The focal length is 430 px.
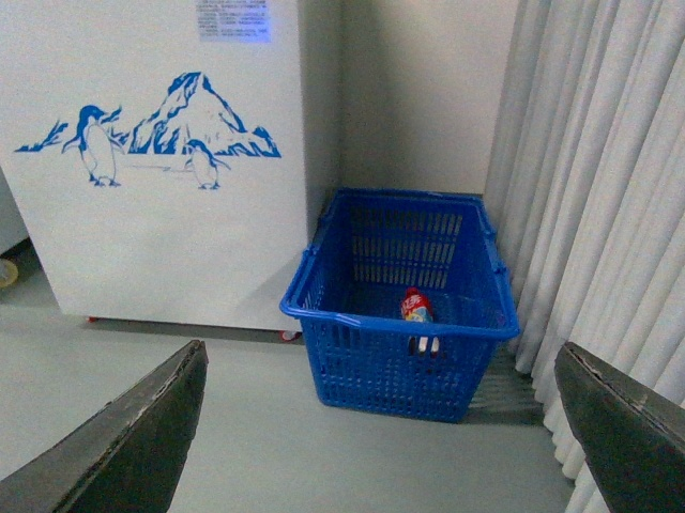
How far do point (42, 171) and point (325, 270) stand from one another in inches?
19.99

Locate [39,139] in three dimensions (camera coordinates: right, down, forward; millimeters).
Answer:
(-485, -196, 674)

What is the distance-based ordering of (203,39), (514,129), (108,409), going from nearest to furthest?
(108,409), (203,39), (514,129)

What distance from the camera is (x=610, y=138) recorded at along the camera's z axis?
0.520 metres

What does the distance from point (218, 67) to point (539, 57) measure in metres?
0.534

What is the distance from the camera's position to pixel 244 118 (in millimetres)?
639

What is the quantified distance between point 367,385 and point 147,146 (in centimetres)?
53.2

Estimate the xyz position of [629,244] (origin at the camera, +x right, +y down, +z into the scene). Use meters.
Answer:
(0.333, -0.020, 0.490)

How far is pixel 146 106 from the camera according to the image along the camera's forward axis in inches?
25.11

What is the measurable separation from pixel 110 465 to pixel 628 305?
1.855 ft

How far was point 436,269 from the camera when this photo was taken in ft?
3.290

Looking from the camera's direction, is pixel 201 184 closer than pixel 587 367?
No

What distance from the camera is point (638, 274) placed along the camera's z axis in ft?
1.560

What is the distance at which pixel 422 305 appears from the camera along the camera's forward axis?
2.869 ft

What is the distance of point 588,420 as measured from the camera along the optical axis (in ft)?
0.290

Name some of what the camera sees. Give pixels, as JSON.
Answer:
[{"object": "grey floor", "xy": [215, 429]}]

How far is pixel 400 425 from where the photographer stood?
29.38 inches
